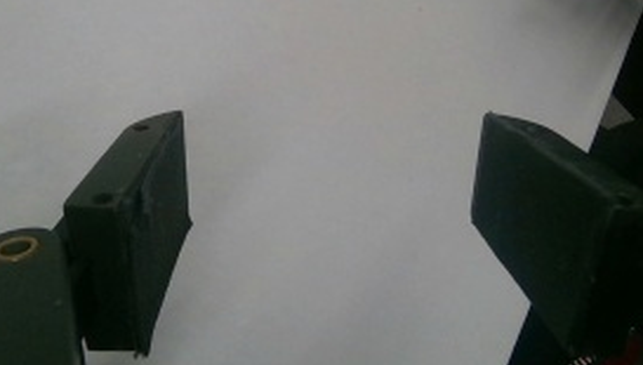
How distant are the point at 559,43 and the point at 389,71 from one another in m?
0.14

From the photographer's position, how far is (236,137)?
6.80 inches

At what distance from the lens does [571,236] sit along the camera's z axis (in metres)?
0.08

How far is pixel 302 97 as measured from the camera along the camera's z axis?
0.636 ft

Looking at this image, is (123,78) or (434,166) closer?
(123,78)

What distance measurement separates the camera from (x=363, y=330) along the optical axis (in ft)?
0.56

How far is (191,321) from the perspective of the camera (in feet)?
0.47

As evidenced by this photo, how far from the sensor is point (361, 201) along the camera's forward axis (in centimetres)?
19.1

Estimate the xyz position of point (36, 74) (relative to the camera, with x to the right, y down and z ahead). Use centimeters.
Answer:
(-8.6, -3.2, 14.5)

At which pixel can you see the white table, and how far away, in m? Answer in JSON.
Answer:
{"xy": [20, 3], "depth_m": 0.149}

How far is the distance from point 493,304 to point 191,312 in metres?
0.12

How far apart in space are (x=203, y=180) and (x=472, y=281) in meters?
0.11

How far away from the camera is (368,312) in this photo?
0.575ft

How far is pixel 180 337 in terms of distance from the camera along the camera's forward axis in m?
0.14

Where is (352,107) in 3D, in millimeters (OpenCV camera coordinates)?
(12, -30, 205)

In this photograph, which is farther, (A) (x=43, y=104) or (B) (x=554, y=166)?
(A) (x=43, y=104)

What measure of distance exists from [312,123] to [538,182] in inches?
4.32

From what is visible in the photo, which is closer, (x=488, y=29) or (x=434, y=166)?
(x=434, y=166)
